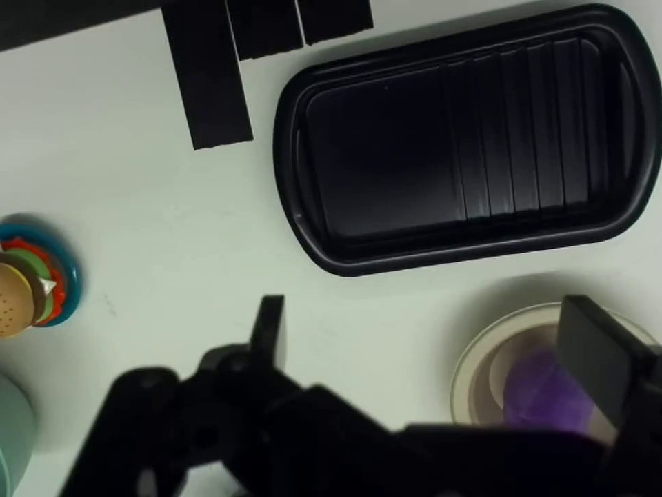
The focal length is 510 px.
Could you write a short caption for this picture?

A robot gripper reaches over a white surface holding a black tray, a toy burger and a pale dish with something purple in it.

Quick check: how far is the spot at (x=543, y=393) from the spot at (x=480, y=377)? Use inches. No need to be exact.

roughly 2 inches

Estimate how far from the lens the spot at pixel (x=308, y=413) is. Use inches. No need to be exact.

roughly 4 inches

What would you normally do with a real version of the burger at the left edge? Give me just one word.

Eat

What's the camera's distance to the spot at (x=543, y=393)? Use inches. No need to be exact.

roughly 14 inches

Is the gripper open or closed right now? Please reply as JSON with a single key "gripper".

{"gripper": "open"}

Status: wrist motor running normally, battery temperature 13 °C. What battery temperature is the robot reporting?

The robot reports a battery temperature of 13 °C.

